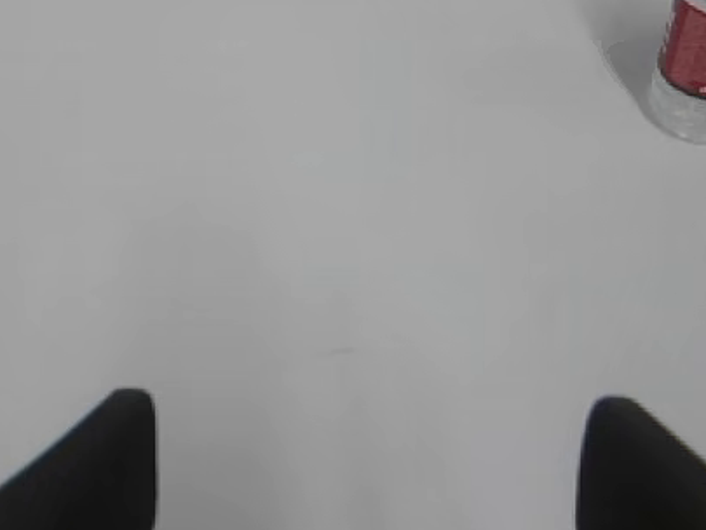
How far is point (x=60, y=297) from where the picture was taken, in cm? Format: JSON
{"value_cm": 37}
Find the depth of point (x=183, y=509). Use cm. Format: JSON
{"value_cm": 11}
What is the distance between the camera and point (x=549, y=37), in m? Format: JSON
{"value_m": 0.46}
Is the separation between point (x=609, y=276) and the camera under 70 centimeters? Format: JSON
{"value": true}
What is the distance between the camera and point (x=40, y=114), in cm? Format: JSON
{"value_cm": 45}
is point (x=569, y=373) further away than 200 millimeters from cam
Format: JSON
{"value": true}
